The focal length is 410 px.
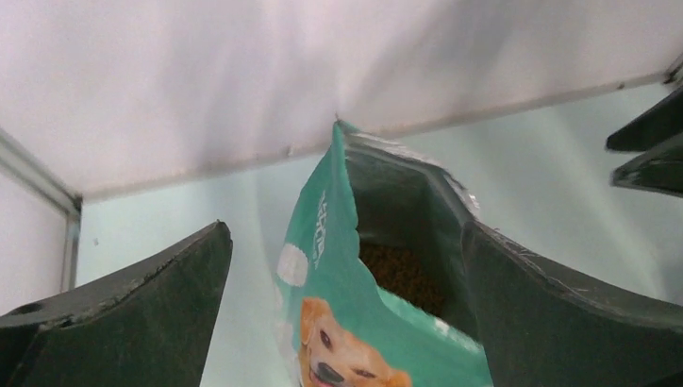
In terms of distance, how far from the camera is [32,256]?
589mm

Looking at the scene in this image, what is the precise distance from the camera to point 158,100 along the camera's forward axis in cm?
56.5

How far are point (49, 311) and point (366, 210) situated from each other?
0.313 metres

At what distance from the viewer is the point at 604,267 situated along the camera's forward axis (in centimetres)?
60.8

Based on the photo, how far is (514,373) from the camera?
0.102 metres

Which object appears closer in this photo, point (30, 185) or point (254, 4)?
point (254, 4)

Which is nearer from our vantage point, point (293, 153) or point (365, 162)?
point (365, 162)

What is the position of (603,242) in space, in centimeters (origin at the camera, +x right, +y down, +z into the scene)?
(41.2, 7.6, 62.9)

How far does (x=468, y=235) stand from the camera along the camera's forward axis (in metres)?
0.140

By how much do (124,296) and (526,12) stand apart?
0.667 m

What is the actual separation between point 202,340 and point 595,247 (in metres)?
0.667

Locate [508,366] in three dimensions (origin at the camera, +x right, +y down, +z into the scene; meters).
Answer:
(0.044, 0.045, 0.106)

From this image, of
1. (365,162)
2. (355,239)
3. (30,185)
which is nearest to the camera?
(355,239)

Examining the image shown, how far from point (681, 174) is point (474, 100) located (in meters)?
0.500

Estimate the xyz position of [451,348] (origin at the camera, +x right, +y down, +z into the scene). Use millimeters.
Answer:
(60, 85, 222)

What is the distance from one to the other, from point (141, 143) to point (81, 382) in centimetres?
62.8

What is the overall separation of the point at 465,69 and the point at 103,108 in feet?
1.805

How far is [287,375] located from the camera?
0.544 meters

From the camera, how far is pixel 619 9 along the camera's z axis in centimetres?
63.0

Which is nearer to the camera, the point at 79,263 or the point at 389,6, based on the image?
the point at 389,6

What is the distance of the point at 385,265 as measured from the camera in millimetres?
417

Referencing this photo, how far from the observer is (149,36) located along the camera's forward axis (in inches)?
18.83

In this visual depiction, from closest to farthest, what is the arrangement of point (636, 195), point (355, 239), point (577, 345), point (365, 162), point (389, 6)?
1. point (577, 345)
2. point (355, 239)
3. point (365, 162)
4. point (389, 6)
5. point (636, 195)
